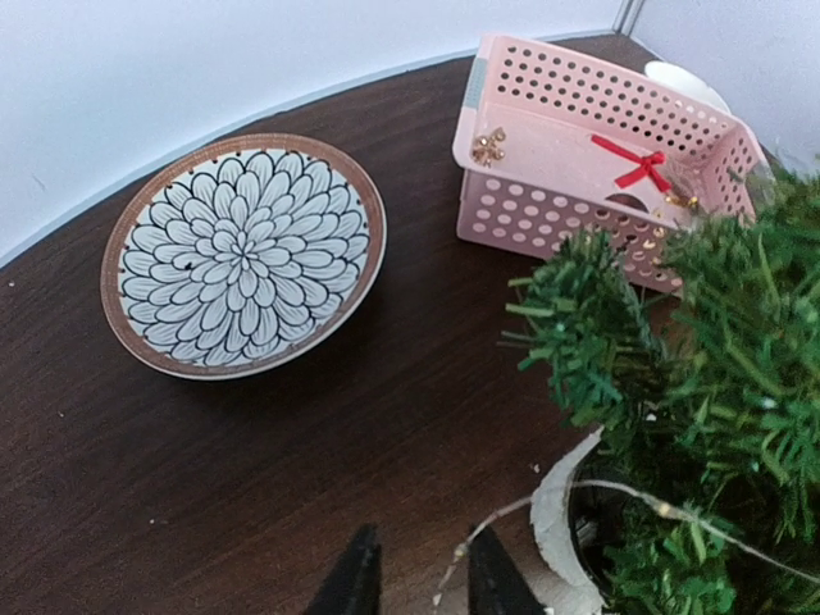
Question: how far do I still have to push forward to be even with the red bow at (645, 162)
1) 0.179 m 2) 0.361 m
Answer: 2

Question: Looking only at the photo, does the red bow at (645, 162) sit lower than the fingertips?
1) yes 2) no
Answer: 2

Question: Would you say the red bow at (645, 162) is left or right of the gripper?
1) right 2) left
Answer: 1

